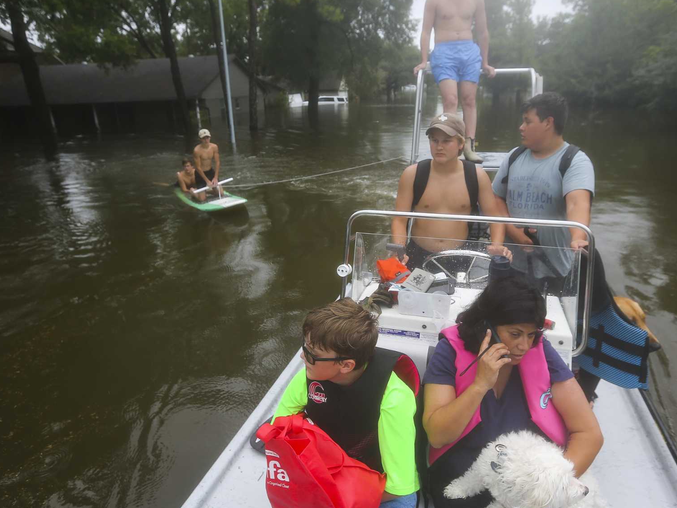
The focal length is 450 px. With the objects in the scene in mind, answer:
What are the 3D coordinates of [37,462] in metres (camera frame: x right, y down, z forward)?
(-2.14, 1.49, 3.40)

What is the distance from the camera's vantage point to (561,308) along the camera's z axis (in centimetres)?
240

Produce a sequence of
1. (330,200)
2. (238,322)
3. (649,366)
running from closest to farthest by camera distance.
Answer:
(649,366)
(238,322)
(330,200)

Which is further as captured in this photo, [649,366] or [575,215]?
[649,366]

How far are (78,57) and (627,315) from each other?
29.4 meters

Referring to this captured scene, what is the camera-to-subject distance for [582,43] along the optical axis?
33.4 metres

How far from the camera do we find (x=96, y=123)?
93.0 feet

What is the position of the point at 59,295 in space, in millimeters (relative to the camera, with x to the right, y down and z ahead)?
(-3598, 523, 6052)

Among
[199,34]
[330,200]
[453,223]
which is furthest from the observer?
[199,34]

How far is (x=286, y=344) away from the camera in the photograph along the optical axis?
15.4ft

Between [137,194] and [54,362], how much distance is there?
7929mm

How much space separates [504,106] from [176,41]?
3113 cm

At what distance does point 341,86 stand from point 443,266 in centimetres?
5771

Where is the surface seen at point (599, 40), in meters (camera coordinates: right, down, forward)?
(19.65, -16.07, 32.17)

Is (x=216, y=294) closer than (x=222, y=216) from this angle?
Yes

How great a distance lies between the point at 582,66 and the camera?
33237 mm

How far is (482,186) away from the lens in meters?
3.27

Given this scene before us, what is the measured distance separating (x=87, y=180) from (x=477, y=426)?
14665mm

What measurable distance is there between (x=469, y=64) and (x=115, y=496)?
17.7ft

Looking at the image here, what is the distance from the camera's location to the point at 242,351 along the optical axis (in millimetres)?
4619

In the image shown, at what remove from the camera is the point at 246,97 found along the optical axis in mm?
33825

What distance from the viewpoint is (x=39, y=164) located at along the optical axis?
17.0m

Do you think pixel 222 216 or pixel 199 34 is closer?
pixel 222 216
